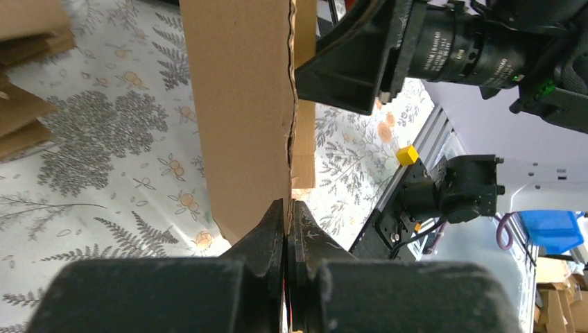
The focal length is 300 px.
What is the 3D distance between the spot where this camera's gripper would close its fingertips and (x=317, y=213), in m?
0.253

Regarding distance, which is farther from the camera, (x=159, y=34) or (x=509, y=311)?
(x=159, y=34)

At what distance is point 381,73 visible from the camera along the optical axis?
0.742ft

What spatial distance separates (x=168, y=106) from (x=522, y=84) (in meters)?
0.326

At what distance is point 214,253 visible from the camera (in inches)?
11.80

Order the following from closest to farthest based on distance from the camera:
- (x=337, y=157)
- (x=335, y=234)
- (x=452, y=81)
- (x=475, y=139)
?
1. (x=452, y=81)
2. (x=335, y=234)
3. (x=337, y=157)
4. (x=475, y=139)

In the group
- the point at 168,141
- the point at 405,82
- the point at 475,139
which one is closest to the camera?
the point at 168,141

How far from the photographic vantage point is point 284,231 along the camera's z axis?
10.0cm

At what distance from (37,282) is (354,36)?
29.3 cm

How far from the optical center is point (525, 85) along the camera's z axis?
0.246 meters

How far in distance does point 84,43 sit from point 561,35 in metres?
0.390

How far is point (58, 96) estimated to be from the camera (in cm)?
24.9

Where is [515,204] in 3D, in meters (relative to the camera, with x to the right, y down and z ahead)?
(0.287, 0.045, 0.385)

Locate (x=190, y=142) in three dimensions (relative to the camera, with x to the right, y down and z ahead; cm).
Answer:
(-11.0, -2.8, 31.1)

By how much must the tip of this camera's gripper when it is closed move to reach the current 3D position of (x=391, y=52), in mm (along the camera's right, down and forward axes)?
(76, -108, 78)

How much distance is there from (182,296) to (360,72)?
229mm

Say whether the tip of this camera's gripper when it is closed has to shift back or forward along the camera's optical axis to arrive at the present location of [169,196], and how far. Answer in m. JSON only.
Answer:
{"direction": "forward", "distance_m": 0.136}

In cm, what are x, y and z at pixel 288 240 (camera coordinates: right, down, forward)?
(-0.2, 2.2, 9.2)

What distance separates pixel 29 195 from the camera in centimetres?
22.4

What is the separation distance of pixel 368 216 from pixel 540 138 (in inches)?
18.36

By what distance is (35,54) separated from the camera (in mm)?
227

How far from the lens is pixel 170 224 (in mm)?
281

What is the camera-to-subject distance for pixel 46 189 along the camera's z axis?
23.0cm

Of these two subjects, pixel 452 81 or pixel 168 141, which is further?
pixel 168 141

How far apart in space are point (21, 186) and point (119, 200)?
6.5cm

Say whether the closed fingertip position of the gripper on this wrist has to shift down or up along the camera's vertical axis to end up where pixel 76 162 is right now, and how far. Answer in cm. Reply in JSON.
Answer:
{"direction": "up", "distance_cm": 2.5}

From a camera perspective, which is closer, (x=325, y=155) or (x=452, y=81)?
(x=452, y=81)
